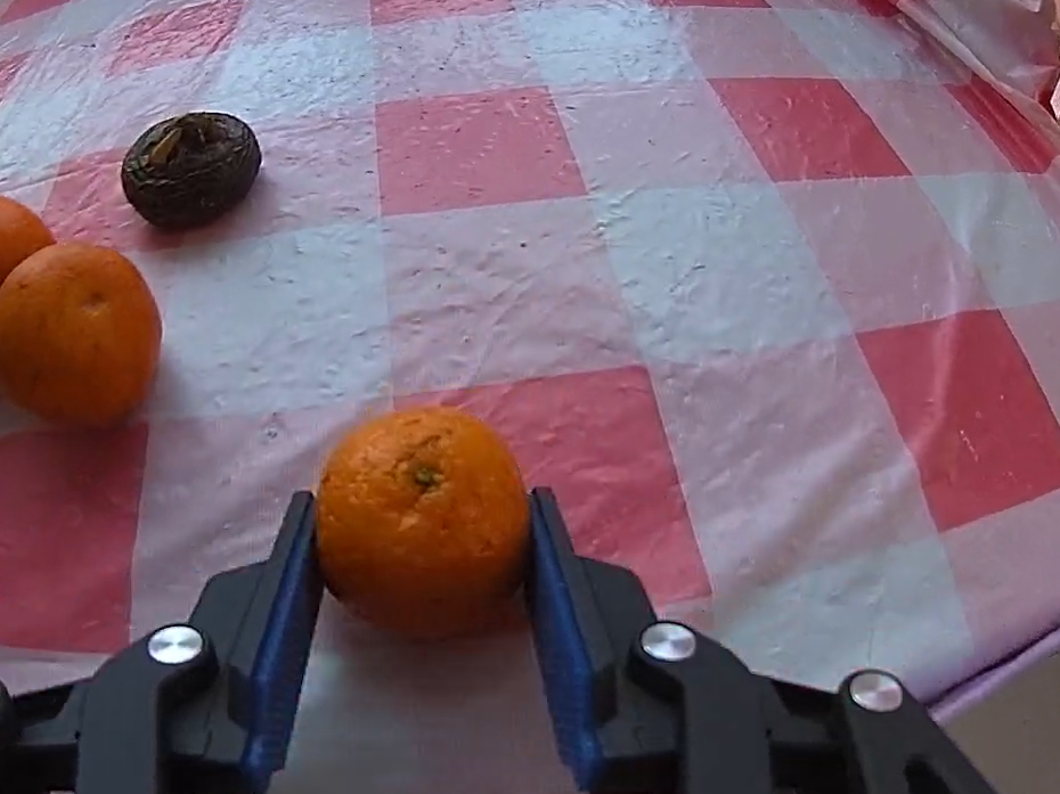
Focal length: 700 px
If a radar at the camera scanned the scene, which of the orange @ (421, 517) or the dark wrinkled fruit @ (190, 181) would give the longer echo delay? the dark wrinkled fruit
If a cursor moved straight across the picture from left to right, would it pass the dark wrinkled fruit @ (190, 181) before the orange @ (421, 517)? yes
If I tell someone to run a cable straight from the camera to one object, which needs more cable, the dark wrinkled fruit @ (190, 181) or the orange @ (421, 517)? the dark wrinkled fruit
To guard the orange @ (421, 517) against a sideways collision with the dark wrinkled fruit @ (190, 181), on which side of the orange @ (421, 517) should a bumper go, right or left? left
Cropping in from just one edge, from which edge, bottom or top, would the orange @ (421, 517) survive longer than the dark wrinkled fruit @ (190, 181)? top
